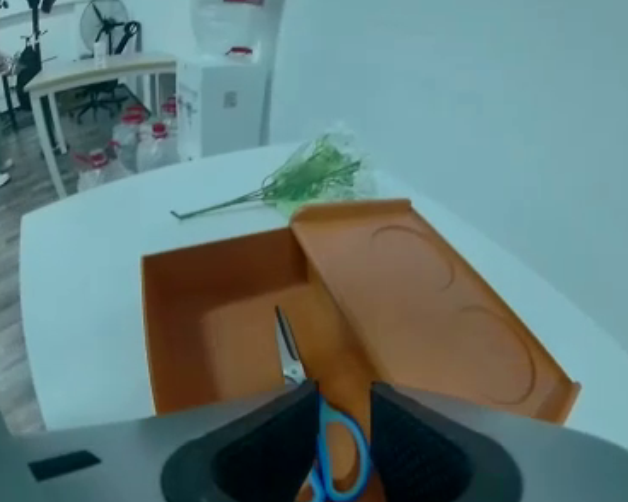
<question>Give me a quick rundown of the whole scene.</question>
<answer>A gripper is held over a white table with an open orange-brown box on it, and a pair of scissors with blue handles is at the box. A green sprig lies behind the box. In the background there's another table, a fan, and some large clear bottles with red caps on the floor.</answer>
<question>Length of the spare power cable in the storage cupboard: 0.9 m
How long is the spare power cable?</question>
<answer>The spare power cable is 0.9 m long.</answer>
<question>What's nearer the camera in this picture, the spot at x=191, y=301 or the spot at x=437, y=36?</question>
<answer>That would be the spot at x=191, y=301.</answer>
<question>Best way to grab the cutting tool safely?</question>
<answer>By the handles, blades kept closed.</answer>
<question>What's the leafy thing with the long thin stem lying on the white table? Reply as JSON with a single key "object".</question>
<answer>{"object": "green plant sprig"}</answer>
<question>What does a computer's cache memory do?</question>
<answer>Keeps frequently used data quickly accessible.</answer>
